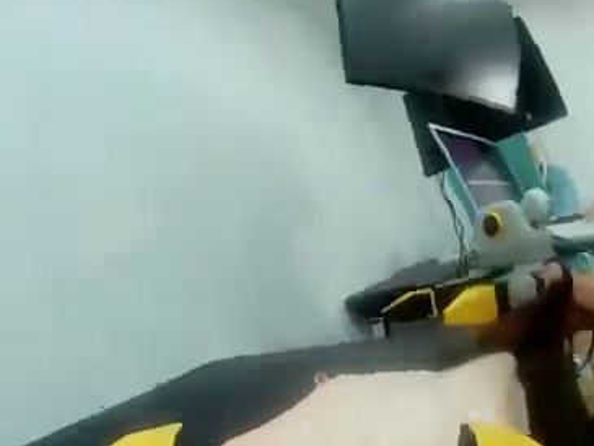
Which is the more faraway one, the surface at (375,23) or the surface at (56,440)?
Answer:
surface at (375,23)
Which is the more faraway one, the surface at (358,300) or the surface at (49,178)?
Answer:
surface at (358,300)
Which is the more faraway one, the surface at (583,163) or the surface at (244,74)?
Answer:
surface at (583,163)
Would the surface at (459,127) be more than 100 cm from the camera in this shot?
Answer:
No.
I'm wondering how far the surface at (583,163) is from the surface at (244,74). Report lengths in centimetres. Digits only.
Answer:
260.3
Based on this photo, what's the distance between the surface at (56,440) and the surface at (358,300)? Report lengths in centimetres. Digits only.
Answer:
116.7
